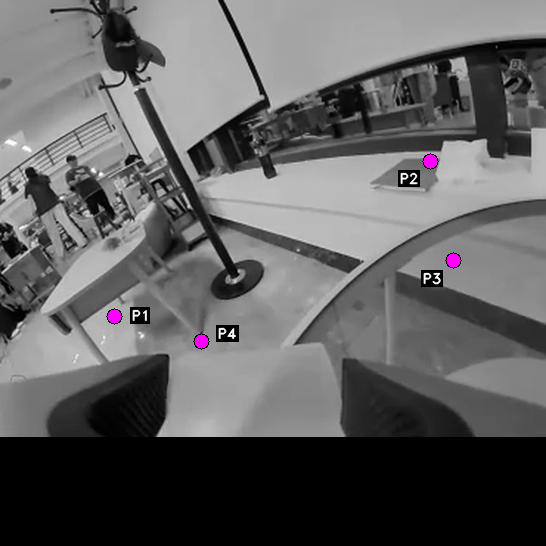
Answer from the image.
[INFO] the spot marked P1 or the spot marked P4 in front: the spot marked P4
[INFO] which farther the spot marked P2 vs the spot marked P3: the spot marked P2
